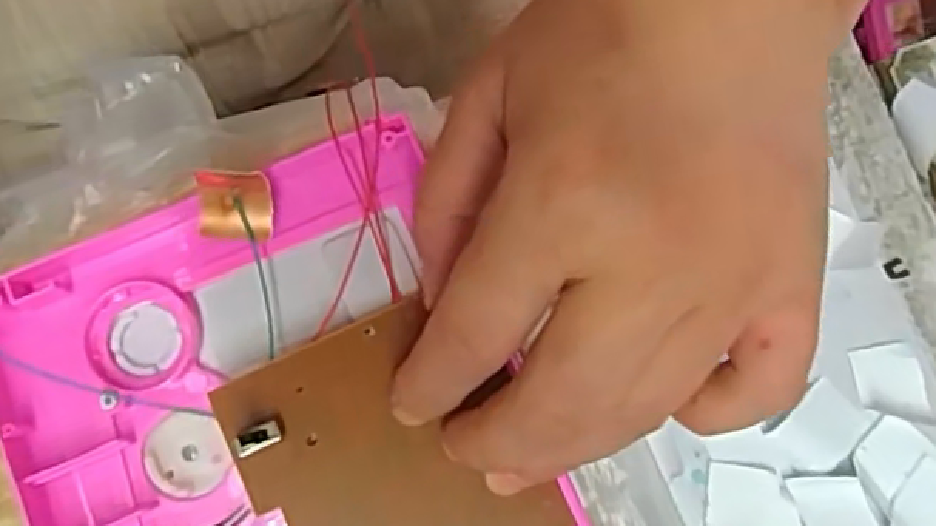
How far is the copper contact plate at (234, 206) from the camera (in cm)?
24.0
